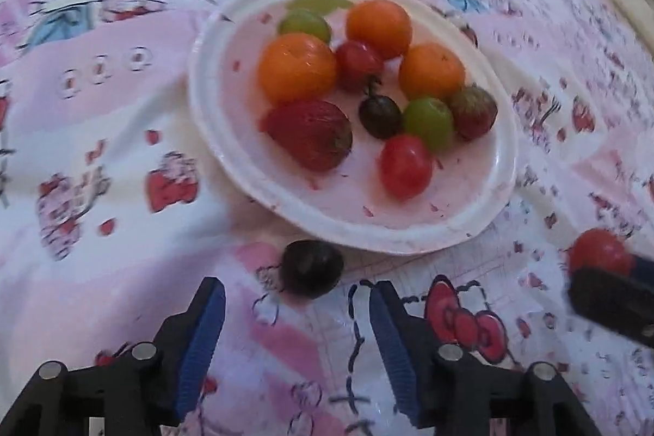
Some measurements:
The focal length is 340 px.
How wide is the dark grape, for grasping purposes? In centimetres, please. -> ~2.6 cm
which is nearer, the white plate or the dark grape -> the dark grape
